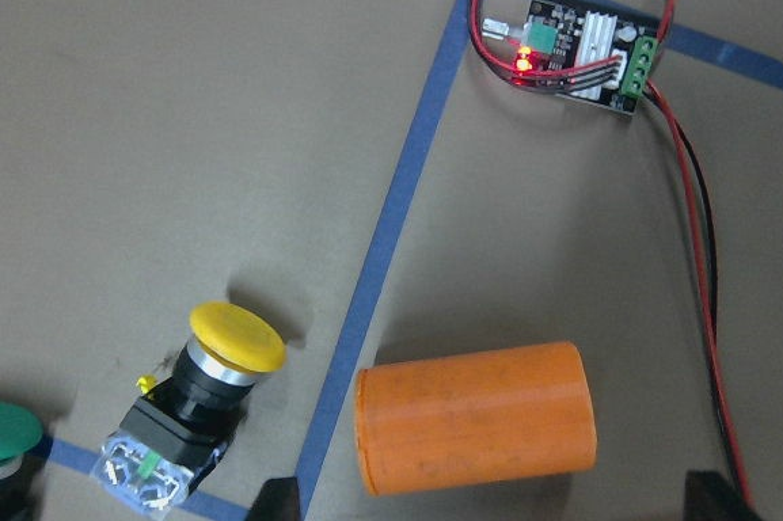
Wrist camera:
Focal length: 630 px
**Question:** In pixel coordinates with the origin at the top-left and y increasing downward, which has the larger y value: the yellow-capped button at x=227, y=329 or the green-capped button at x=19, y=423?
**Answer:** The green-capped button

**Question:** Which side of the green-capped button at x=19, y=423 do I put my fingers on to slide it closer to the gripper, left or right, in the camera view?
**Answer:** Left

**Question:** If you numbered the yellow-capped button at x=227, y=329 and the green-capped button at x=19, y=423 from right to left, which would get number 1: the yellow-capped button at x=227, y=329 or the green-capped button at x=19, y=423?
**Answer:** The yellow-capped button

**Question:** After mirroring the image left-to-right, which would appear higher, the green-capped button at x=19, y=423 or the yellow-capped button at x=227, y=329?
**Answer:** The yellow-capped button

